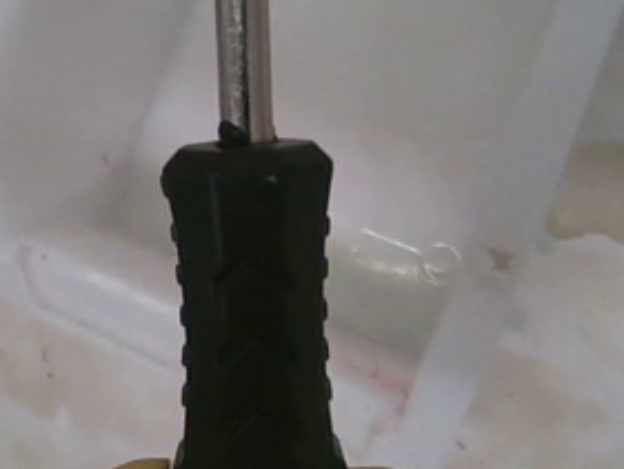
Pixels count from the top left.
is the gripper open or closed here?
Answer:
Looks closed on a black handle
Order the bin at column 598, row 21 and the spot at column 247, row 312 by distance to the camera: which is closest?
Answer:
The spot at column 247, row 312.
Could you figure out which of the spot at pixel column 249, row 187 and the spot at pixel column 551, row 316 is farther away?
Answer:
The spot at pixel column 551, row 316.
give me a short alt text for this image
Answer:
A black textured handle with a metal shaft is held up in front of a translucent white plastic container.
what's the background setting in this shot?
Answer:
A translucent white plastic container sits on a pale, blotchy beige and white surface.
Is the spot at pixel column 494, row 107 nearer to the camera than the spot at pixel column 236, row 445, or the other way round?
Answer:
The spot at pixel column 236, row 445.
